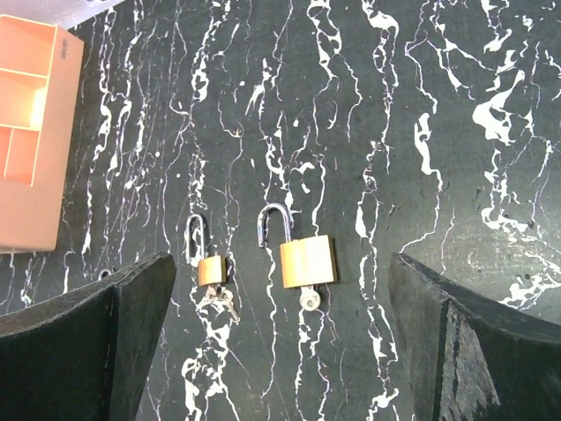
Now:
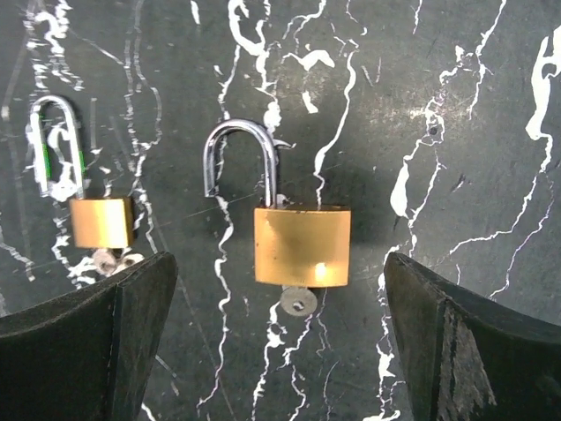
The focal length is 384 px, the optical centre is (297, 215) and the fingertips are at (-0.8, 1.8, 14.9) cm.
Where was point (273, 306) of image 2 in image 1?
[300, 311]
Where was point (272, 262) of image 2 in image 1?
[291, 274]
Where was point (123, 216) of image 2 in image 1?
[219, 264]
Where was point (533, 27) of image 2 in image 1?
[407, 121]
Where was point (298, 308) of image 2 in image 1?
[310, 304]
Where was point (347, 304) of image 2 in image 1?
[343, 301]
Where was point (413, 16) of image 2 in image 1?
[346, 135]
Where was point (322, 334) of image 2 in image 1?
[332, 327]
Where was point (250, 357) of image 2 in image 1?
[290, 353]
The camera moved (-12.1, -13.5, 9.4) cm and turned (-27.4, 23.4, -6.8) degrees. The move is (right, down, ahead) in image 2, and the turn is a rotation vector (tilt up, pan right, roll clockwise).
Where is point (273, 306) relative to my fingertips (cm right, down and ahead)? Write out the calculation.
Match in image 1: (300, 311)
Lens distortion: small
Without the rotation = (300, 311) rotated by (27.4, -23.4, 6.8) degrees = (131, 111)
Shift in y = 111 - 306 = -195 px
Pixels from centre = 111 - 215 = -104 px
Depth = (focal length · move down - pixels from centre · move ahead) / shift = (384 · (-13.5) - (-104) · 9.4) / (-195) = (-5184 - (-977.6)) / (-195) = -4206.4 / (-195) = 21.6 cm
Right of the camera = (x - centre x) · depth / focal length = (273 - 297) · 21.6 / 384 = -1.4 cm
Down from the camera = (y - centre y) · depth / focal length = (306 - 215) · 21.6 / 384 = 5.1 cm
Offset = (right, down, depth) - fingertips = (-1.4, 5.1, 21.6) - (-0.8, 1.8, 14.9) = (-0.6, 3.3, 6.7) cm
Is that point where the fingertips would close? no
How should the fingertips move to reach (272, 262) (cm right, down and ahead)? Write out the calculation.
Match in image 1: (291, 274)
Lens distortion: small
Without the rotation = (291, 274) rotated by (27.4, -23.4, 6.8) degrees = (120, 67)
Shift in y = 67 - 262 = -195 px
Pixels from centre = 67 - 215 = -148 px
Depth = (focal length · move down - pixels from centre · move ahead) / shift = (384 · (-13.5) - (-148) · 9.4) / (-195) = (-5184 - (-1391.2)) / (-195) = -3792.8 / (-195) = 19.5 cm
Right of the camera = (x - centre x) · depth / focal length = (272 - 297) · 19.5 / 384 = -1.3 cm
Down from the camera = (y - centre y) · depth / focal length = (262 - 215) · 19.5 / 384 = 2.4 cm
Offset = (right, down, depth) - fingertips = (-1.3, 2.4, 19.5) - (-0.8, 1.8, 14.9) = (-0.5, 0.6, 4.6) cm
Is that point where the fingertips would close? no
